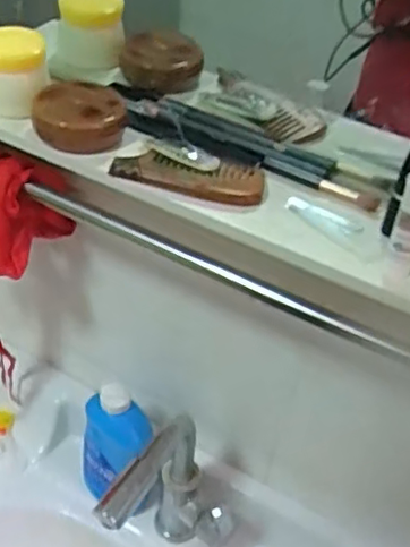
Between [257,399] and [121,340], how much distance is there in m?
0.183

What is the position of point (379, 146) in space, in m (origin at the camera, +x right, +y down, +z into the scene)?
(0.145, -0.104, 0.632)

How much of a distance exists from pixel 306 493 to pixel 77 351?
0.328 metres

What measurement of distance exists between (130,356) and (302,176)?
372mm

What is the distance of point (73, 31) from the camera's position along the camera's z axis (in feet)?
2.208

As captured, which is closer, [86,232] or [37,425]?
[86,232]

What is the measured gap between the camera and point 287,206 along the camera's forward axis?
56.2 cm

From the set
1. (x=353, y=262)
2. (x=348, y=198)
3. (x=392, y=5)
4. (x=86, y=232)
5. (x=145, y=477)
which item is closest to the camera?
(x=353, y=262)

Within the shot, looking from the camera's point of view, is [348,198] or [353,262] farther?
[348,198]

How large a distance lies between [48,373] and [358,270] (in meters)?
0.539

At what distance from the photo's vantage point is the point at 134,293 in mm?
799

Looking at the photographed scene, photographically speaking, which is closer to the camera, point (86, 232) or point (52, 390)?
point (86, 232)

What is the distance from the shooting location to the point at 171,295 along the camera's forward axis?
0.768 meters

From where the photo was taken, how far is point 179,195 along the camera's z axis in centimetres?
54.7

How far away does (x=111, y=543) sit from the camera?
0.846 m

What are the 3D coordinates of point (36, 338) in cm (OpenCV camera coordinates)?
(-21.7, 8.3, 91.3)

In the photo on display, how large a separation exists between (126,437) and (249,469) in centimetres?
15.9

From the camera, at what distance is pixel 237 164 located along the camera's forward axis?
23.35 inches

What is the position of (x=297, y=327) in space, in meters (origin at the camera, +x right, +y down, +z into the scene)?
(0.086, 0.052, 0.683)

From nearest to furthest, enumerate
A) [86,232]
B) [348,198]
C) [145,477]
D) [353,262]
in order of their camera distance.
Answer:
[353,262] → [348,198] → [145,477] → [86,232]

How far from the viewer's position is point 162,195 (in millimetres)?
549

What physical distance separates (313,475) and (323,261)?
14.65 inches

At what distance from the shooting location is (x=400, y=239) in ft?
1.601
